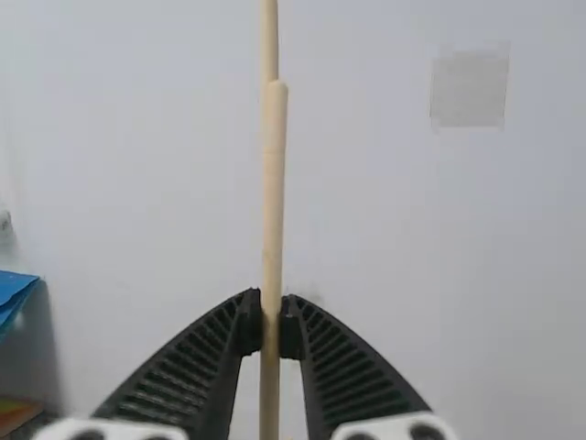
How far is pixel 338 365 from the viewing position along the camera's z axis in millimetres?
94

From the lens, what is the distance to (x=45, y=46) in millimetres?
444

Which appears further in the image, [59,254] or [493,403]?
[59,254]

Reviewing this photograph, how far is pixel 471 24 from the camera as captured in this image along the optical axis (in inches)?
12.92

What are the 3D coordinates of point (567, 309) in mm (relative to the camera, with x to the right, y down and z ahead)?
(227, 76, 355)

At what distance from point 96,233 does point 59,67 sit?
18.5 centimetres

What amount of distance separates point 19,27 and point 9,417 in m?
0.464

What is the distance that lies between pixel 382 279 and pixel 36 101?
16.76 inches

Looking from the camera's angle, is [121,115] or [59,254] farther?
[59,254]

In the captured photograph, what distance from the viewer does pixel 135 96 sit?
429 millimetres

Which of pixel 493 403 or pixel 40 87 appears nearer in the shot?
pixel 493 403

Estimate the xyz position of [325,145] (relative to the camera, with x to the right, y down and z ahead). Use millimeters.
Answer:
(22, -70, 386)

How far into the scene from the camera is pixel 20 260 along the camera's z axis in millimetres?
520

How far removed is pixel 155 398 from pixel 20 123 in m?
0.514

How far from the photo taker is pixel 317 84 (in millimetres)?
376

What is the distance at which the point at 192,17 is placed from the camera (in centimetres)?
39.4

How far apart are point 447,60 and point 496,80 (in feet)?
0.137

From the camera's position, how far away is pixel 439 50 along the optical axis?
34.0 centimetres

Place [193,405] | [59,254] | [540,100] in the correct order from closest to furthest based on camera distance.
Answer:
[193,405], [540,100], [59,254]

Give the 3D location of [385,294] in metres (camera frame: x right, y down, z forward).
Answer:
(0.081, 0.072, 0.400)

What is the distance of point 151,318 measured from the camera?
0.488 meters

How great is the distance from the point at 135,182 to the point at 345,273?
0.815 ft

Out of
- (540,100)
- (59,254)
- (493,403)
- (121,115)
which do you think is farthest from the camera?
(59,254)
